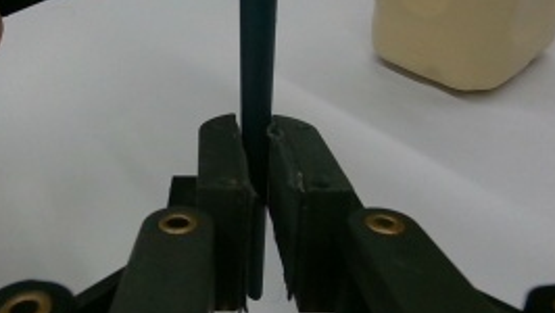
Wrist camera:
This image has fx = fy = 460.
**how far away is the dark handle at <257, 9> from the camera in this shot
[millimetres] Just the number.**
80

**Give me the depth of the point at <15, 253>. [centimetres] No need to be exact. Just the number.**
21

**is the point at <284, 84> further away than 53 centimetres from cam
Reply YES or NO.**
NO

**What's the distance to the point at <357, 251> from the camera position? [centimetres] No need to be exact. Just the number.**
7

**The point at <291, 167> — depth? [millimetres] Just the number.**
83

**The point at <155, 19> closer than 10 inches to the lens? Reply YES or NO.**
NO

